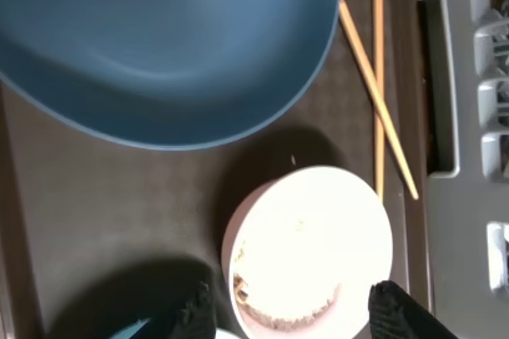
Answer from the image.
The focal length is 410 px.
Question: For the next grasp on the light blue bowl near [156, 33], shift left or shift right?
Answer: left

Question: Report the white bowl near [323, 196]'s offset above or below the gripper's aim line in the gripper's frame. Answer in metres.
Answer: down: 0.075

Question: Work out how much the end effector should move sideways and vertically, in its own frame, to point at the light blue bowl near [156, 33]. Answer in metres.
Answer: left: 0.078, up: 0.034

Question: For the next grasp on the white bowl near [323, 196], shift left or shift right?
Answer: right

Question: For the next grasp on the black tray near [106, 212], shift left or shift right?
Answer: left

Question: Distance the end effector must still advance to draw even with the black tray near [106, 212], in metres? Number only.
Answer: 0.124

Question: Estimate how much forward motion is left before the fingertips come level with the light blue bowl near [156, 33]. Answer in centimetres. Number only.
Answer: 17.8

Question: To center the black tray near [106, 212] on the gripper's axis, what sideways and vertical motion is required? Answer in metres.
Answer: left: 0.104, down: 0.058

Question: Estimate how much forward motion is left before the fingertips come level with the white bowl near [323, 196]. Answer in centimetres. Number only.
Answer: 17.0

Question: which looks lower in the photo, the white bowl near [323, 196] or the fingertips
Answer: the fingertips

